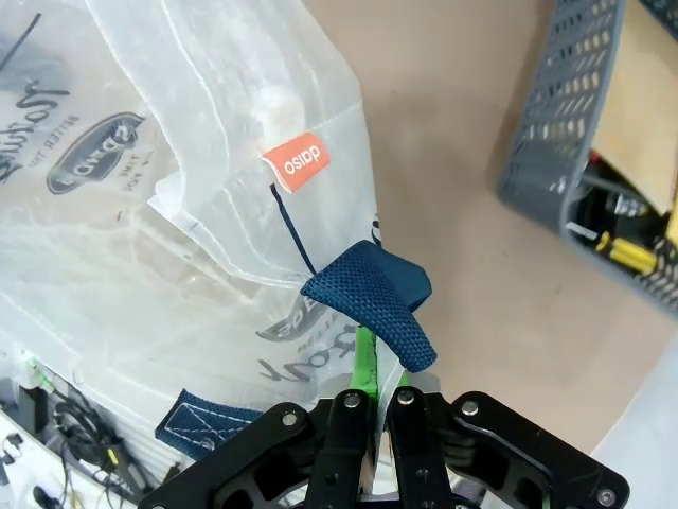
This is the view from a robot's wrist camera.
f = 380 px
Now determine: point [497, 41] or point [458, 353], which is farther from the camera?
Point [458, 353].
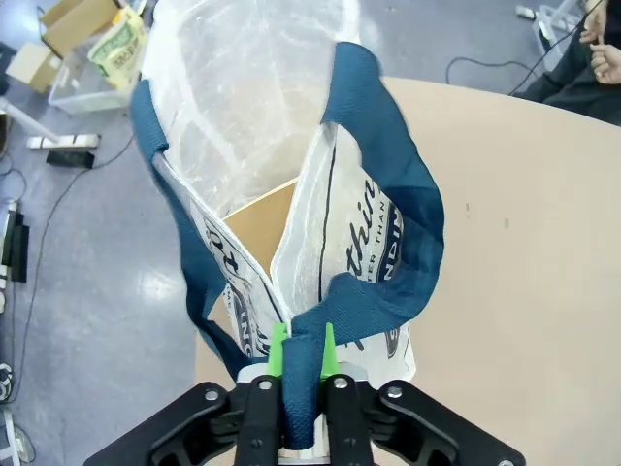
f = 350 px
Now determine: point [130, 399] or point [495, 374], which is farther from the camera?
Point [130, 399].
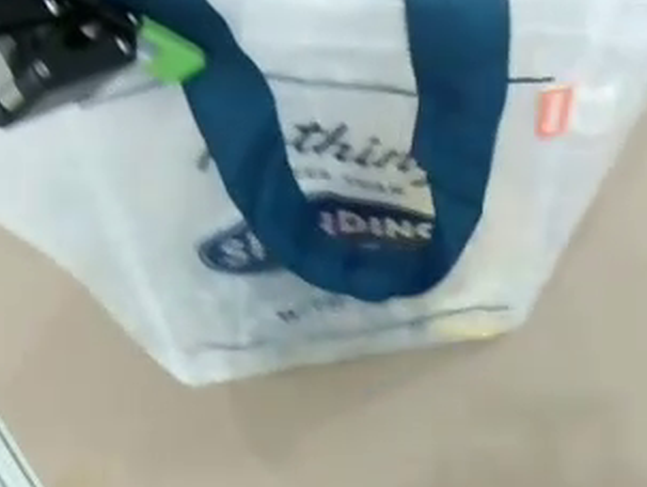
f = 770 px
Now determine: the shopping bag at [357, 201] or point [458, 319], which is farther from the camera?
Point [458, 319].
